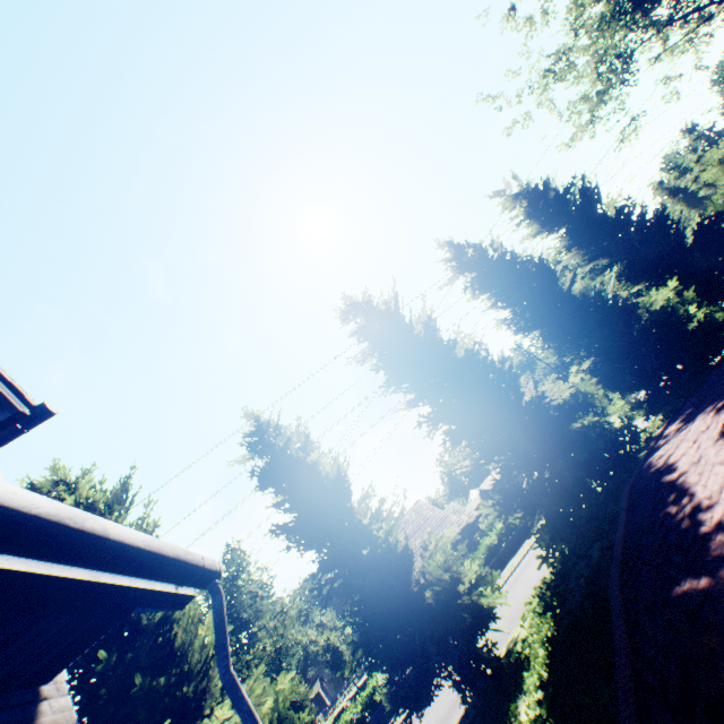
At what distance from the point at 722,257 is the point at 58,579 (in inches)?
846

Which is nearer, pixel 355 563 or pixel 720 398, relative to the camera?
pixel 720 398

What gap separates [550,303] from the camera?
530 inches

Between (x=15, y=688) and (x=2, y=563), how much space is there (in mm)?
2024

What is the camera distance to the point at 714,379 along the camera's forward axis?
28.7 ft

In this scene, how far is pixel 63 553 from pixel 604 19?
3381 cm

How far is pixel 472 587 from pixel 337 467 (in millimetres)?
4268

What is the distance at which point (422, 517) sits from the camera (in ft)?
104

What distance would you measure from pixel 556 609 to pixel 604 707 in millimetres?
3392

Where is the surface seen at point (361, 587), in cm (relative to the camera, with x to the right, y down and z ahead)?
(-1, 529, 848)

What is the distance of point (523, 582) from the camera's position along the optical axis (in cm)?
1714

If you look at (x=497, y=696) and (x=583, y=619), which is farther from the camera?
(x=497, y=696)

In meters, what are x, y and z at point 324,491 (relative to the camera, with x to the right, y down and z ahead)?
(-1.00, 3.43, 9.59)

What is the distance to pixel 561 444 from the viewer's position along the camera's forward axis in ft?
32.1

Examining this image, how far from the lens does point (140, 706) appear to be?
6879 millimetres

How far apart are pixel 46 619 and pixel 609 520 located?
7216 millimetres

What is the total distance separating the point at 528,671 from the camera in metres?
6.39

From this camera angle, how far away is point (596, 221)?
15.8 metres

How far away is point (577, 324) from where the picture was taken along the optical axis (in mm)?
12320

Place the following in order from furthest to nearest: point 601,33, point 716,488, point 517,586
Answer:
point 601,33 → point 517,586 → point 716,488

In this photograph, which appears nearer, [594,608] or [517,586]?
[594,608]

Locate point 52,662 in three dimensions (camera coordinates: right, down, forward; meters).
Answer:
(-2.39, 2.32, 2.80)

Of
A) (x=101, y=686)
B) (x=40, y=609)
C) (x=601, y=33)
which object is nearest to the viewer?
(x=40, y=609)
